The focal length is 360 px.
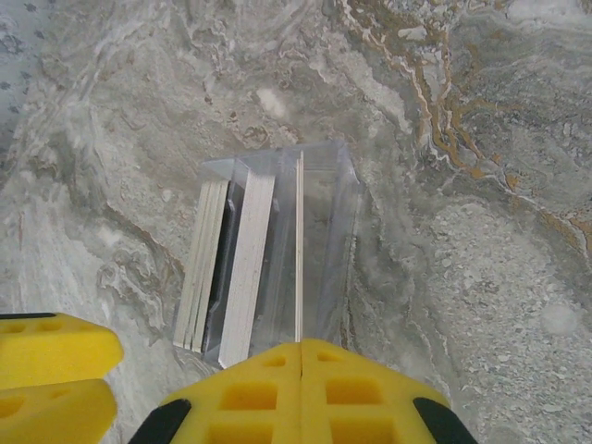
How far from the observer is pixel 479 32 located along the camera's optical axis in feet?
0.588

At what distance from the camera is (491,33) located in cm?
17.6

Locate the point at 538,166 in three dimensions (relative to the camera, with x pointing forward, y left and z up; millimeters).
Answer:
(156, -106, 25)

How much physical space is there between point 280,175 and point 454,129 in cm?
9.2

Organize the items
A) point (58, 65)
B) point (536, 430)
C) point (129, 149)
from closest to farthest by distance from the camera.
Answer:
point (536, 430) → point (129, 149) → point (58, 65)

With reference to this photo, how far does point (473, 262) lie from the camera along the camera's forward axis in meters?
0.164

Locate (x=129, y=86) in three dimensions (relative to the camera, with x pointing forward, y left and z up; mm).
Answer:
(348, 163, 132)

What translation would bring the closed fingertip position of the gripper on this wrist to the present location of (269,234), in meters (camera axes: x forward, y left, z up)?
(0.065, 0.013, 0.030)

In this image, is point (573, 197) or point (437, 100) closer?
point (573, 197)

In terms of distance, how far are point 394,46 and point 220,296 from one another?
0.544ft

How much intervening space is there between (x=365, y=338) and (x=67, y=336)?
13.7 cm

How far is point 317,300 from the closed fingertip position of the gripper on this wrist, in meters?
0.100

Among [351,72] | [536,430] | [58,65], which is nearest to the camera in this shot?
[536,430]

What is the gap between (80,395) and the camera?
113mm

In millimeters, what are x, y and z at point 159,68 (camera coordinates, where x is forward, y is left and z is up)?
(326, 125, 140)

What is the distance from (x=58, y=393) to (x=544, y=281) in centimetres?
18.4

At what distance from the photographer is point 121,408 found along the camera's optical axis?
0.278 metres

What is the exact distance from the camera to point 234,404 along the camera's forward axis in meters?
0.072

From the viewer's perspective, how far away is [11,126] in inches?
20.98

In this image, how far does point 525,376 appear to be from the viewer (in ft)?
0.482

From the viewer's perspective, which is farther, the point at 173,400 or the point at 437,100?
the point at 437,100

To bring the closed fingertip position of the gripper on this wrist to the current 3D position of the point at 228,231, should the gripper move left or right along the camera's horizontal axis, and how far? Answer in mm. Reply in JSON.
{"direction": "left", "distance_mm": 34}

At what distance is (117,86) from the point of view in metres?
0.362

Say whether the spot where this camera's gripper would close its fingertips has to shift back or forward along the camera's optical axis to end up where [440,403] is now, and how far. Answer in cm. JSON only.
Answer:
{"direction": "back", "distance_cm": 3.1}

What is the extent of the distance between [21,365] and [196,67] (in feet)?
0.794

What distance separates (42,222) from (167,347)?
25.4 cm

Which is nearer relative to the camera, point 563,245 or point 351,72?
point 563,245
